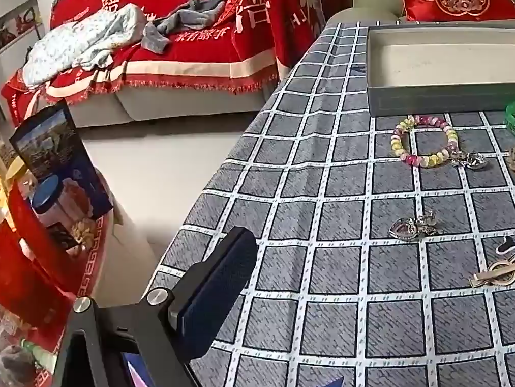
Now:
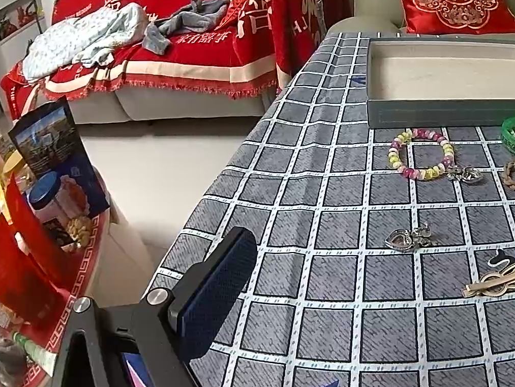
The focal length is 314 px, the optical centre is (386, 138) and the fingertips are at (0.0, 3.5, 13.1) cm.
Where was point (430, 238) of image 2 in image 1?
[435, 226]
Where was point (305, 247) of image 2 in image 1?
[307, 239]
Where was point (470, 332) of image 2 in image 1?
[479, 323]
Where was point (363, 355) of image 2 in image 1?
[368, 349]
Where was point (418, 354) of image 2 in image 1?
[425, 348]
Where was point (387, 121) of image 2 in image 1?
[388, 108]
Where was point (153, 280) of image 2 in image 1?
[153, 278]
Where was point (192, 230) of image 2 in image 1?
[191, 226]
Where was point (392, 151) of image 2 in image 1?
[394, 139]
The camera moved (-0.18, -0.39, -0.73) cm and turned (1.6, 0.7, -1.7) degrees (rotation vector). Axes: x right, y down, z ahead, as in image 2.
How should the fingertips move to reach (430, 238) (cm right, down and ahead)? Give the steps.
In image 1: (435, 226)
Lens distortion: small
Without the rotation = (435, 226) rotated by (-1.6, -0.7, 1.7) degrees = (429, 237)
Parallax in x = 429 - 430 = -1 px, too small to triangulate
Estimated depth ≈ 22.6 cm
Right of the camera ≈ 3.3 cm
Down from the camera ≈ 7.5 cm
From the fingertips = (right, down, depth) - fingertips = (3.3, 7.5, 22.6) - (0.0, 3.5, 13.1) = (3.3, 4.0, 9.5) cm
Is that point where the fingertips would close? no
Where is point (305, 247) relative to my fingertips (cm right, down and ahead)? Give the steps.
In image 1: (307, 239)
Lens distortion: small
Without the rotation = (307, 239) rotated by (-1.6, -0.7, 1.7) degrees = (299, 247)
Parallax in x = 299 - 305 = -6 px, too small to triangulate
Estimated depth ≈ 22.2 cm
Right of the camera ≈ -6.1 cm
Down from the camera ≈ 8.2 cm
From the fingertips = (right, down, depth) - fingertips = (-6.1, 8.2, 22.2) - (0.0, 3.5, 13.1) = (-6.1, 4.7, 9.1) cm
Is that point where the fingertips would close? no
